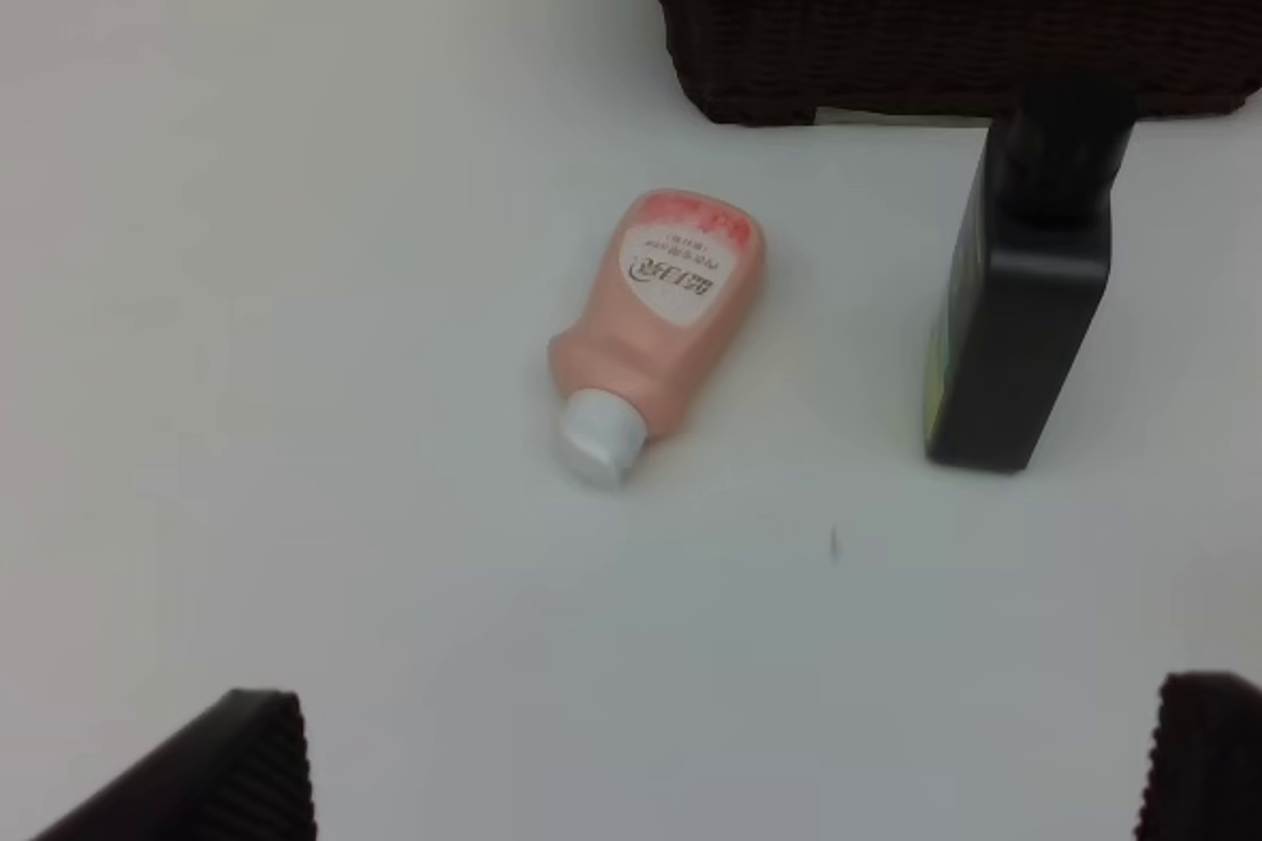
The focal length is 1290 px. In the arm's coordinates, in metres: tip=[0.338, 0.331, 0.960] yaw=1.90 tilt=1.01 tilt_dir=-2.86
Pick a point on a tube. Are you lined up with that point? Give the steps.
Tube: at (652, 327)
Going straight down, the gripper lands: below the picture
Offset right in the picture ~ 0.002 m
Offset up in the picture ~ 0.219 m
Picture right, in the arm's axes = (cos(yaw), sin(yaw)) = (cos(1.90), sin(1.90)) = (-0.323, 0.946)
Picture up, in the arm's axes = (-sin(yaw), cos(yaw)) = (-0.946, -0.323)
Move = offset right * picture right + offset up * picture up = 0.002 * (-0.323, 0.946) + 0.219 * (-0.946, -0.323) = (-0.208, -0.069) m
Target = tip + move = (0.338, 0.331) + (-0.208, -0.069) = (0.130, 0.262) m
Length of the move = sqrt((-0.208)**2 + (-0.069)**2) = 0.219 m
Lined up (within 0.02 m)? 0.219 >= 0.02, so no
